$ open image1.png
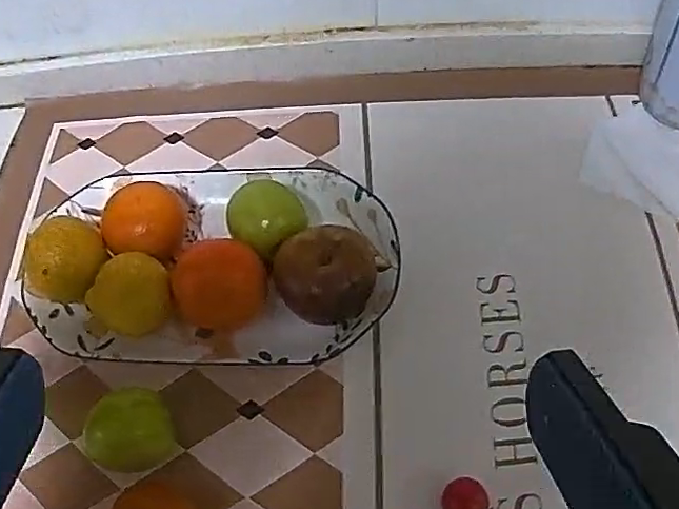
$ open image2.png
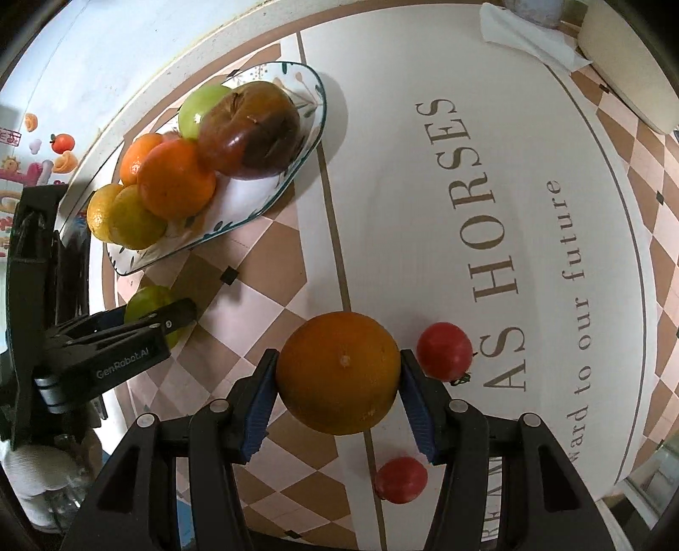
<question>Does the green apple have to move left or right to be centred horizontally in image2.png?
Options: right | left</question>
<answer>right</answer>
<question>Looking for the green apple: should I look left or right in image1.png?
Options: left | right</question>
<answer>left</answer>
